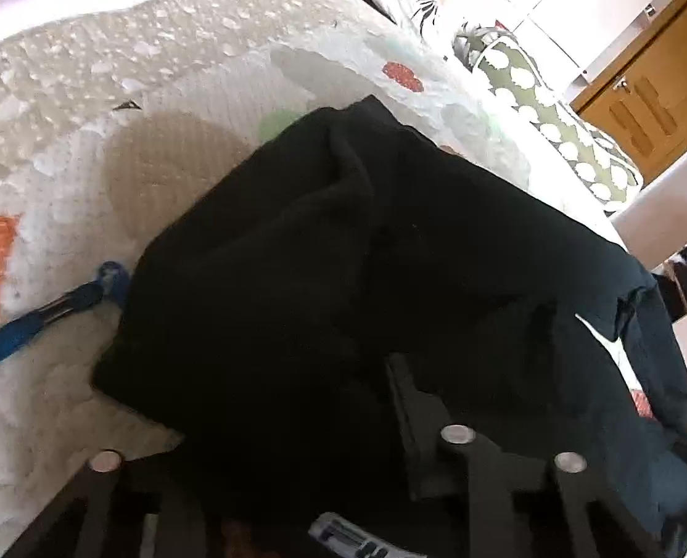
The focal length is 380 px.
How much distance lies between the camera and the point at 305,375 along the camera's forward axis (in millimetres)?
92

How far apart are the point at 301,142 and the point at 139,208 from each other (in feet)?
0.244

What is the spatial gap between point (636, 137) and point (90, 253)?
3.205 meters

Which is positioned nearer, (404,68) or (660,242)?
(404,68)

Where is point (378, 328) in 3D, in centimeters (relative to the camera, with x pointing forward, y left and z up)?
(14.8, -1.4, -1.9)

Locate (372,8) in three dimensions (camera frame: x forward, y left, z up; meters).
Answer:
(0.458, -0.046, 0.399)

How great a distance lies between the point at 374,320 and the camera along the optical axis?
14.8 centimetres

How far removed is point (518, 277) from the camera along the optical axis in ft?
0.606

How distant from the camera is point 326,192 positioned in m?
0.129

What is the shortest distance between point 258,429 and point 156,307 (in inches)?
1.64

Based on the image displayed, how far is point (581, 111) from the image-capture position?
2142mm

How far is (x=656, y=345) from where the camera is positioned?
27.6cm

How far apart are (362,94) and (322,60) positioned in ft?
0.151

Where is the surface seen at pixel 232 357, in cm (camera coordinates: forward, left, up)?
(9.0, 2.8, -2.0)

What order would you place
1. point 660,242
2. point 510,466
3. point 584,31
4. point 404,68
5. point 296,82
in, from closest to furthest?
point 510,466, point 296,82, point 404,68, point 584,31, point 660,242

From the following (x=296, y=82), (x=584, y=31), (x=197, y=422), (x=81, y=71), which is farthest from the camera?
(x=584, y=31)

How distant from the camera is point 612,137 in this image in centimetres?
216.1

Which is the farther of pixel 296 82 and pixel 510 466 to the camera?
pixel 296 82

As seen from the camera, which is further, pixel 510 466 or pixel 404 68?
pixel 404 68

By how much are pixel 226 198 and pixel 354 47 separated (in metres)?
0.280

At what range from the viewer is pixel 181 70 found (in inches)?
7.10

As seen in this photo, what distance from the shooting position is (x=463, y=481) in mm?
64
